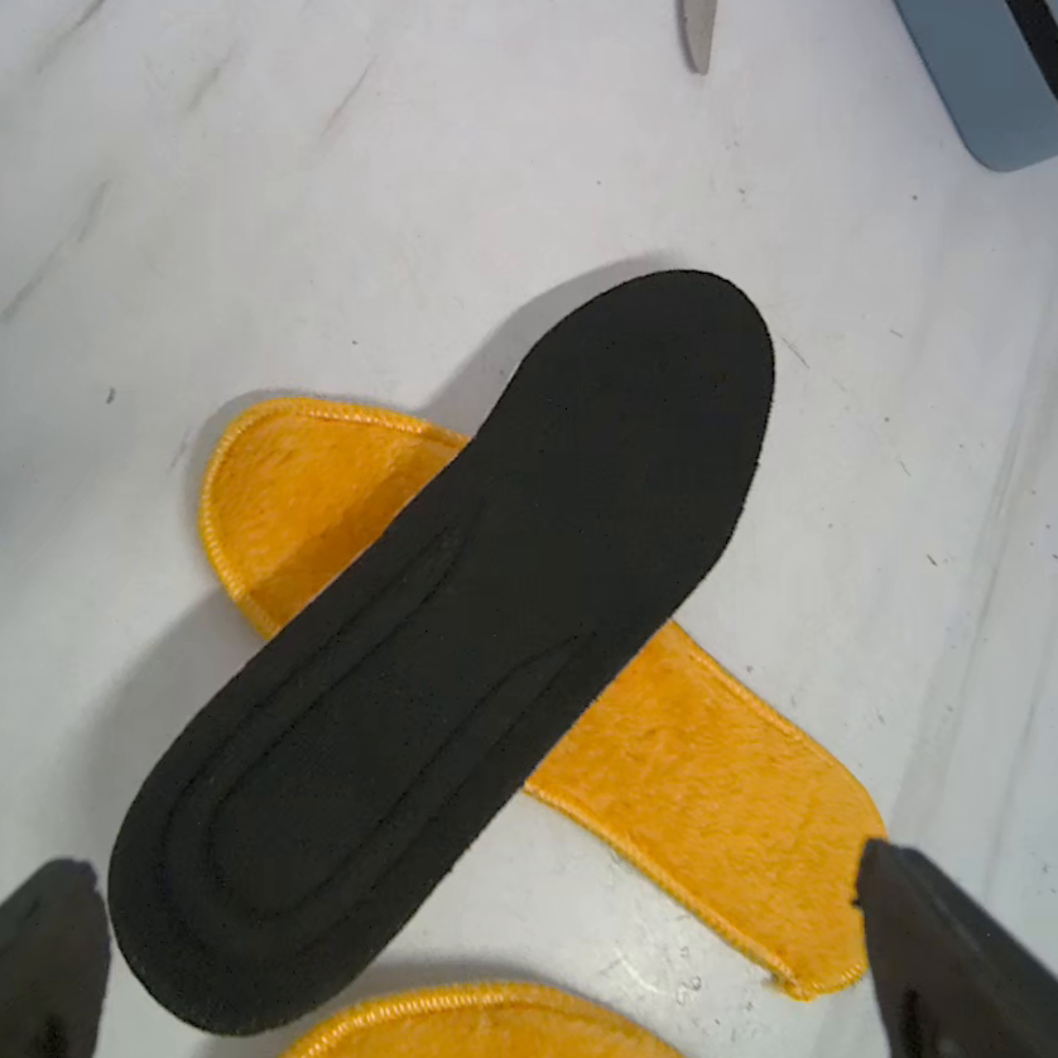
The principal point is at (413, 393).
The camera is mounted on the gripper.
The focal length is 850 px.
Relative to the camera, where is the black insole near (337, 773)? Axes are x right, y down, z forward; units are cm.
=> -2.8, 8.1, 20.1
